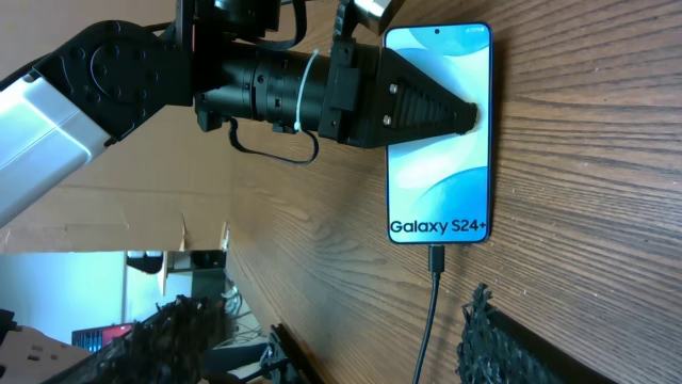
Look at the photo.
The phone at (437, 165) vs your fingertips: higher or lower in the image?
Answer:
higher
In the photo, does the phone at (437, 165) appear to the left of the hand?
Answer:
nope
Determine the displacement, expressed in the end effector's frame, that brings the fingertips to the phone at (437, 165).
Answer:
right: 7.4 centimeters, down: 2.1 centimeters and forward: 17.5 centimeters
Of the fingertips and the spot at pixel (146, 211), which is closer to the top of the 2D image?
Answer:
the spot at pixel (146, 211)
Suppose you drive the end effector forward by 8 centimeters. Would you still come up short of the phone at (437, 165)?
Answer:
yep
